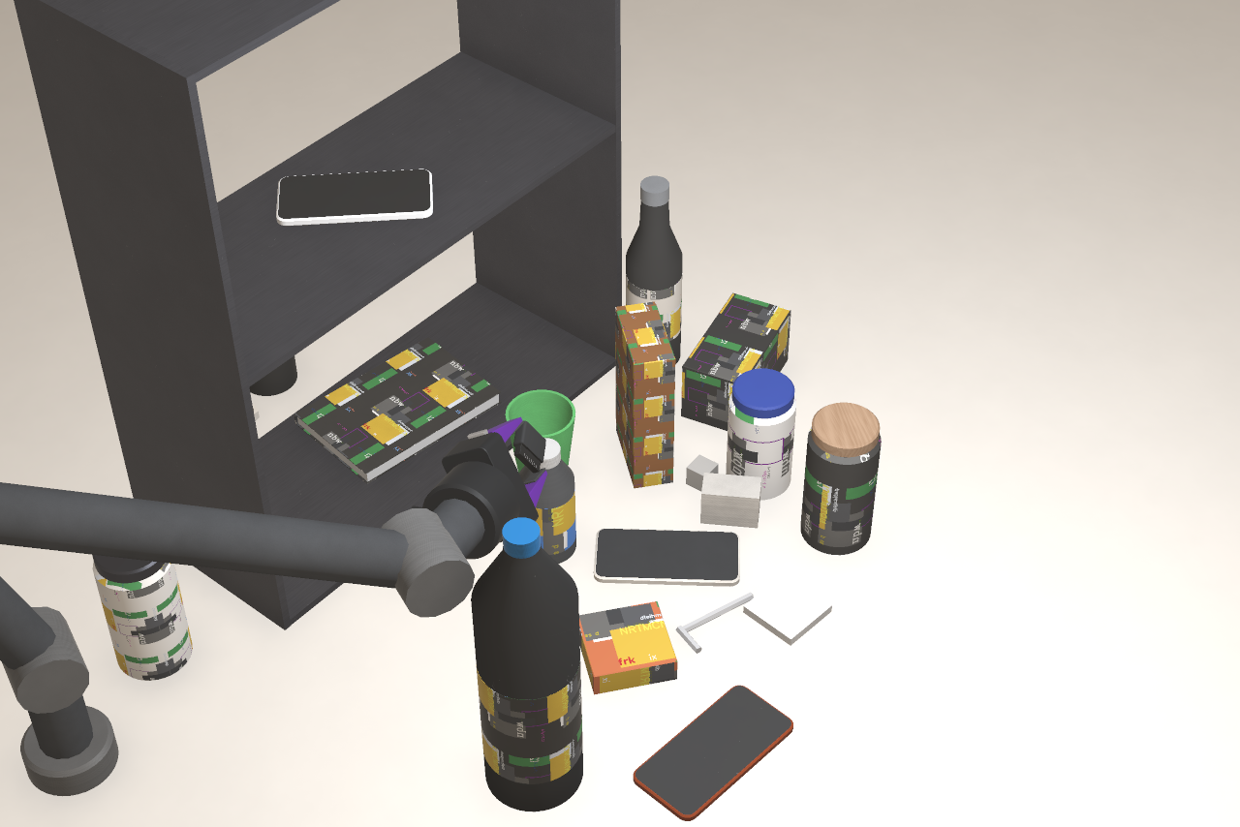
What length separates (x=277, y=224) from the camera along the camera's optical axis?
187.6 centimetres

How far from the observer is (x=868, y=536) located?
1996 mm

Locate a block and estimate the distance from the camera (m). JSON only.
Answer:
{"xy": [730, 500], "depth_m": 2.001}

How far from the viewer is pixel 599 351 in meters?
2.211

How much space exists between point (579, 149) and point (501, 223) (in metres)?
0.266

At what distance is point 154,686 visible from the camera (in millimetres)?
1877

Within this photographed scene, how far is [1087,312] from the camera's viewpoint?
89.29 inches

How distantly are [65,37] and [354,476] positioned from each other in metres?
0.624

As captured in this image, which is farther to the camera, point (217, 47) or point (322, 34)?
point (322, 34)

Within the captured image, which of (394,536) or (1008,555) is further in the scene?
(1008,555)

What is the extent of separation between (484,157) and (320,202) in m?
0.172

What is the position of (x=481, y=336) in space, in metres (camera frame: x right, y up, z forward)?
(-0.153, 0.085, 2.230)

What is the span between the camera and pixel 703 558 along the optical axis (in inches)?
78.04

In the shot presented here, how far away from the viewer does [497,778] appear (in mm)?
1758

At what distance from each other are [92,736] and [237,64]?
1.138 m

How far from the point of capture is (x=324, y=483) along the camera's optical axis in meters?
2.061

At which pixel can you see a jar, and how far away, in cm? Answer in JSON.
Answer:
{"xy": [840, 478], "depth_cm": 191.6}

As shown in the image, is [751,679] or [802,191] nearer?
[751,679]

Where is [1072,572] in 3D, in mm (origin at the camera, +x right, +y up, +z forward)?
(445, -157, 1977)
